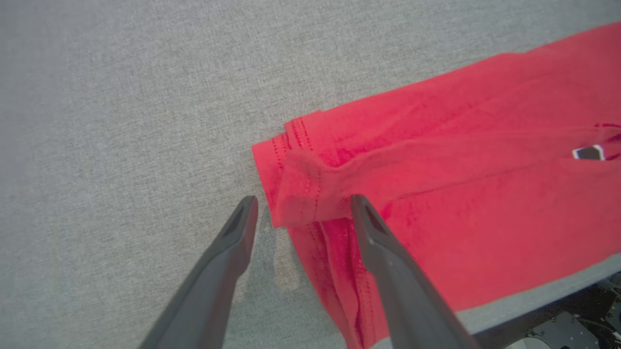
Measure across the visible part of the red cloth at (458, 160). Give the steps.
True span: about 12.9 cm
Opposite edges: (433, 78), (501, 297)
Span in pixels = sqrt((501 - 433)^2 + (297 - 78)^2) = 229 px
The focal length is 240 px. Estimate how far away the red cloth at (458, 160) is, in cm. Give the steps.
Distance = focal length * true span / span in pixels = 240 * 12.9 / 229 = 13.5 cm
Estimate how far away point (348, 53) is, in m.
0.149
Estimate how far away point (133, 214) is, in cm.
13.6
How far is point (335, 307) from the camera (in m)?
0.126
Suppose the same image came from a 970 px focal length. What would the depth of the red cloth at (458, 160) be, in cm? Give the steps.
Distance = focal length * true span / span in pixels = 970 * 12.9 / 229 = 54.6 cm
